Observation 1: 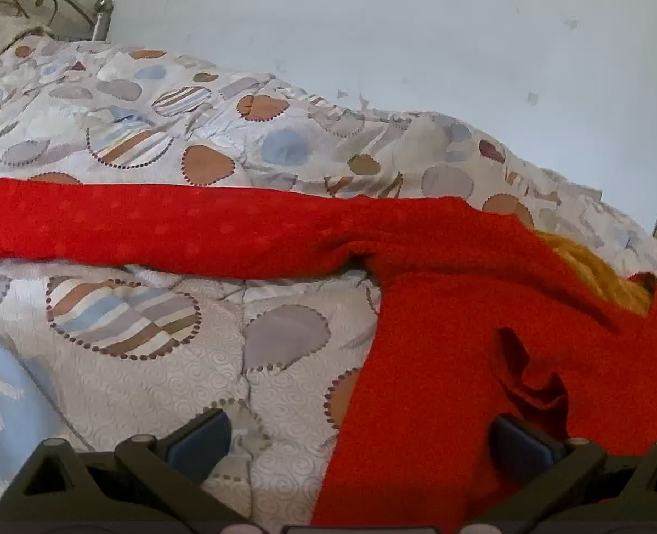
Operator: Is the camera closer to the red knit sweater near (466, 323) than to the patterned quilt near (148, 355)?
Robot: No
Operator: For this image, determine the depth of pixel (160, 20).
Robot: 49.7 inches
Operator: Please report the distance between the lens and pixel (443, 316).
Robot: 7.9 inches
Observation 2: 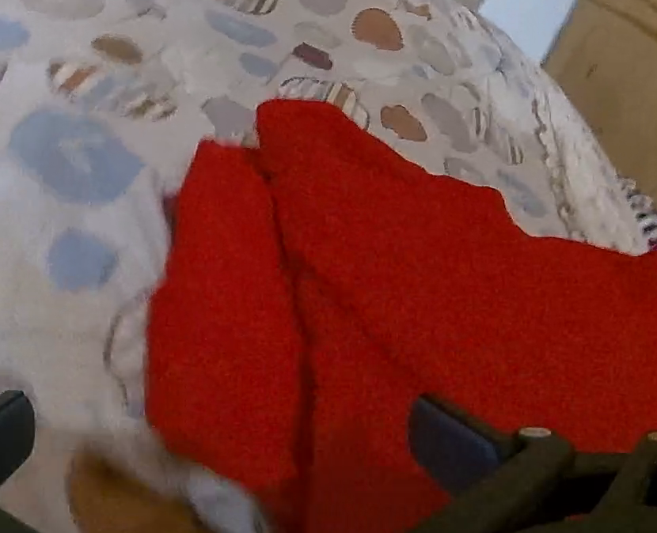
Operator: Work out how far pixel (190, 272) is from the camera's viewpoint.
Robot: 9.1 inches
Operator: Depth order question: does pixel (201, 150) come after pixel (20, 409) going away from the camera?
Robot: Yes
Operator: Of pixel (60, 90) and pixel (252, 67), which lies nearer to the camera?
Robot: Pixel (60, 90)
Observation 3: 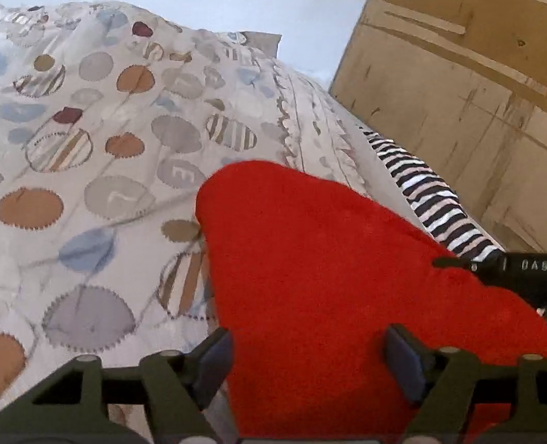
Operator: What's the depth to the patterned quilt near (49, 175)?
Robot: 12.7 inches
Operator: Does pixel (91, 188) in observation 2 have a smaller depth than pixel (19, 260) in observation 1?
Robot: No
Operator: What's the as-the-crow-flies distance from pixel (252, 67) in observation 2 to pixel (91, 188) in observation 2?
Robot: 8.8 inches
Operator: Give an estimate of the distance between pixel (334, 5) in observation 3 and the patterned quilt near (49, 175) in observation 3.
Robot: 55.2 inches
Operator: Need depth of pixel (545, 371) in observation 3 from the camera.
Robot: 2.8 inches
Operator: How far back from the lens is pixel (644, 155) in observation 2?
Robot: 46.0 inches
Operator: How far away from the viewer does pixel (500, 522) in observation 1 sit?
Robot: 2.2 inches
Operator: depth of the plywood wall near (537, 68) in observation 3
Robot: 27.4 inches
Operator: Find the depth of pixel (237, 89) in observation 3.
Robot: 24.1 inches
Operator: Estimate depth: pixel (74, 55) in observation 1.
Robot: 20.5 inches
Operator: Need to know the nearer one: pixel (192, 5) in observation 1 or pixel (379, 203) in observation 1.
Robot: Pixel (379, 203) in observation 1
